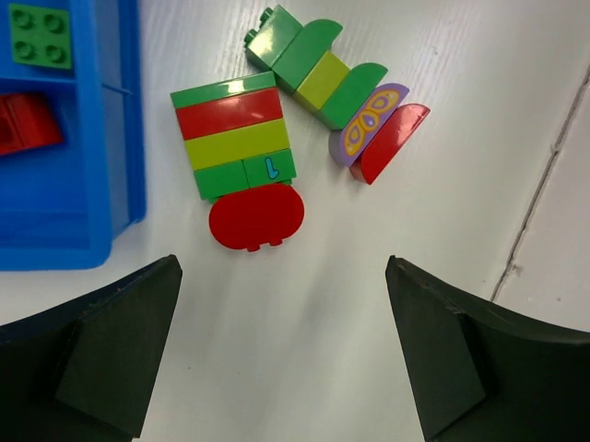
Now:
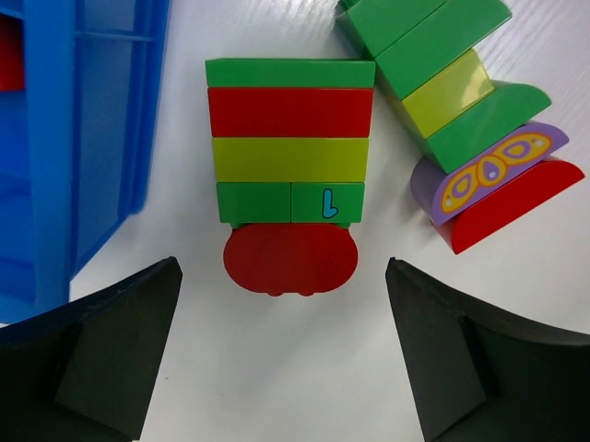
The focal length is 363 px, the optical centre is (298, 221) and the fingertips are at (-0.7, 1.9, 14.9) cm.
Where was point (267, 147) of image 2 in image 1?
[221, 139]
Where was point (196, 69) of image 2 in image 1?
[164, 108]
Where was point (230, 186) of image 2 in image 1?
[203, 171]
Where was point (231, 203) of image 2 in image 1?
[206, 183]
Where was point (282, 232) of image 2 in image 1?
[246, 196]
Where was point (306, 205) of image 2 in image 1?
[256, 173]
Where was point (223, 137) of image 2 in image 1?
[191, 139]
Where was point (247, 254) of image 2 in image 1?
[226, 219]
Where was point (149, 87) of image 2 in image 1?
[136, 125]
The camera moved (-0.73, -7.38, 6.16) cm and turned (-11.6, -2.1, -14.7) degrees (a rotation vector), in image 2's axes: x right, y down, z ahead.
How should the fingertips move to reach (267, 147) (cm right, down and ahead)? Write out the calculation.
In image 1: (221, 139)
Lens distortion: small
Corrected for the turn = (221, 139) rotated by (11.6, 2.1, 14.7) degrees = (264, 42)
Parallax in y = 42 − 147 = -105 px
Pixels from centre = 42 − 221 = -179 px
Depth = (focal length × move down − pixels from centre × move ahead) / parallax = (363 × (-7.38) − (-179) × 6.16) / (-105) = (-2678.94 − (-1102.64)) / (-105) = -1576.3 / (-105) = 15.0 cm
Right of the camera = (x − centre x) × depth / focal length = (267 − 298) × 15.0 / 363 = -1.3 cm
Down from the camera = (y − centre y) × depth / focal length = (147 − 221) × 15.0 / 363 = -3.1 cm
Offset = (right, down, depth) − fingertips = (-1.3, -3.1, 15.0) − (-0.7, 1.9, 14.9) = (-0.6, -5.0, 0.1) cm
Would the fingertips close on that exact spot? no
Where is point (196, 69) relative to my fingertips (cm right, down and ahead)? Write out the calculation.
In image 1: (164, 108)
Lens distortion: small
Corrected for the turn = (164, 108) rotated by (11.6, 2.1, 14.7) degrees = (212, -9)
Parallax in y = -9 − 69 = -78 px
Pixels from centre = -9 − 221 = -230 px
Depth = (focal length × move down − pixels from centre × move ahead) / parallax = (363 × (-7.38) − (-230) × 6.16) / (-78) = (-2678.94 − (-1416.8)) / (-78) = -1262.14 / (-78) = 16.2 cm
Right of the camera = (x − centre x) × depth / focal length = (196 − 298) × 16.2 / 363 = -4.6 cm
Down from the camera = (y − centre y) × depth / focal length = (69 − 221) × 16.2 / 363 = -6.8 cm
Offset = (right, down, depth) − fingertips = (-4.6, -6.8, 16.2) − (-0.7, 1.9, 14.9) = (-3.9, -8.7, 1.3) cm
Would the fingertips close on that exact spot? no
